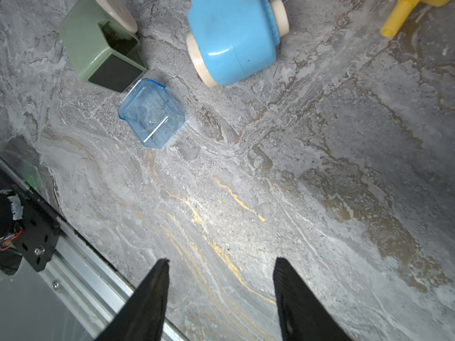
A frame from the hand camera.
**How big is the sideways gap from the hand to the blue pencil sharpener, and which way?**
Right 5 millimetres.

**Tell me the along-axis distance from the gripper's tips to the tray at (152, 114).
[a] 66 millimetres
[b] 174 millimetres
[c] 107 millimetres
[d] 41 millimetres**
[b]

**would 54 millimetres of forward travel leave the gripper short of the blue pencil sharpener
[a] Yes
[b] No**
[a]

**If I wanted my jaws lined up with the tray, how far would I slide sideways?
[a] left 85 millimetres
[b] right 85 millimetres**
[a]

